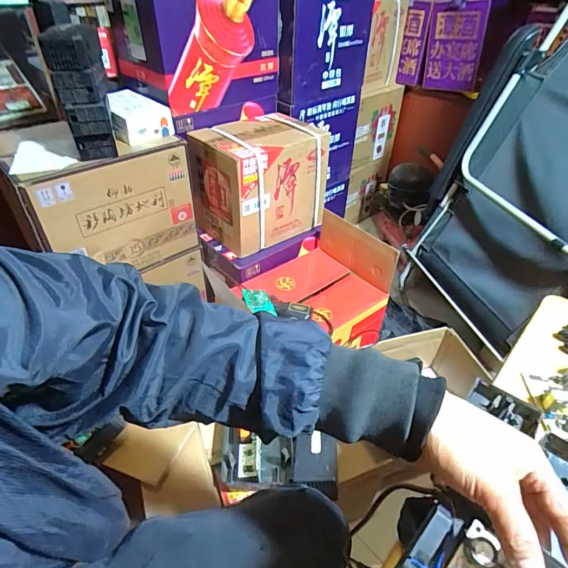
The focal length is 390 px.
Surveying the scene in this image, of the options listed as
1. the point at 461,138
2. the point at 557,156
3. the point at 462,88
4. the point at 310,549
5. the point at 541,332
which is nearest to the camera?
the point at 310,549

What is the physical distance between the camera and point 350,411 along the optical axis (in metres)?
0.30

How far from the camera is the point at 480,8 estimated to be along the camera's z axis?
1277 mm

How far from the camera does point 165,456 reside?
2.186 ft

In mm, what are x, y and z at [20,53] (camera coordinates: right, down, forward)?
(-756, -660, 1123)

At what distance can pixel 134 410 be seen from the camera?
295 mm

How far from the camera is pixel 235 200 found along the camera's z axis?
1.00 m

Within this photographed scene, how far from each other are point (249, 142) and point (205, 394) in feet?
2.62

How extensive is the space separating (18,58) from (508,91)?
1.36 meters

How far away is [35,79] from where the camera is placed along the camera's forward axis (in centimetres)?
111.1

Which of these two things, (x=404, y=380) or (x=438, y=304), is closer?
(x=404, y=380)

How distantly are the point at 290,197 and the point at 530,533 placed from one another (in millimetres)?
933

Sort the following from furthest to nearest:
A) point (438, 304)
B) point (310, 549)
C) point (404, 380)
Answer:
point (438, 304) > point (310, 549) > point (404, 380)

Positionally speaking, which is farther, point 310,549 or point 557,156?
point 557,156

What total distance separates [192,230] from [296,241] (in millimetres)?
299

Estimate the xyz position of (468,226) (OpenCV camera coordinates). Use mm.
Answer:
(530, -166, 1127)

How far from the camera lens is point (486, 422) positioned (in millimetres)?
292

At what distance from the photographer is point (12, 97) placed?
3.468 feet

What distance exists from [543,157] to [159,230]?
0.98 metres

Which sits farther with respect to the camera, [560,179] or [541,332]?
[560,179]

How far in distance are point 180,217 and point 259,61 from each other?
1.503ft

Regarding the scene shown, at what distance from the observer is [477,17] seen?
4.192 ft

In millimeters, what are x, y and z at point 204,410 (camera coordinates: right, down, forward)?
(-67, 106, 329)
